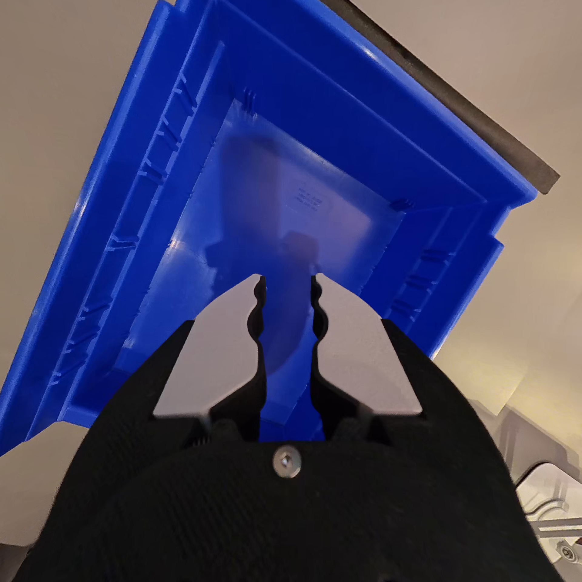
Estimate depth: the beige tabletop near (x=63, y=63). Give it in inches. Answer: 6.9
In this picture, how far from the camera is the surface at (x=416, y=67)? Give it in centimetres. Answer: 21.5
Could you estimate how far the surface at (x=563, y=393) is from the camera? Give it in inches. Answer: 14.8
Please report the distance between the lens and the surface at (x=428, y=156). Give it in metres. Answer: 0.156
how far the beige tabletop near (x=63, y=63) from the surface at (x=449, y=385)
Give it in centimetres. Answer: 30.4
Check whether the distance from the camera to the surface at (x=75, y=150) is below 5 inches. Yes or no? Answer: no
